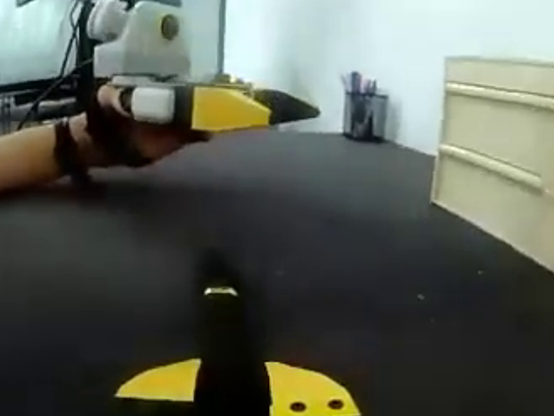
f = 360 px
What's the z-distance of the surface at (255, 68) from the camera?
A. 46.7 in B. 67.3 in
B

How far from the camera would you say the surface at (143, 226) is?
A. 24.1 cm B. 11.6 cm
A

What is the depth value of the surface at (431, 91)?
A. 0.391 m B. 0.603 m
B

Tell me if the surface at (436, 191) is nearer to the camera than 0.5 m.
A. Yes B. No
A

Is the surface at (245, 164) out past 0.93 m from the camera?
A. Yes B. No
B

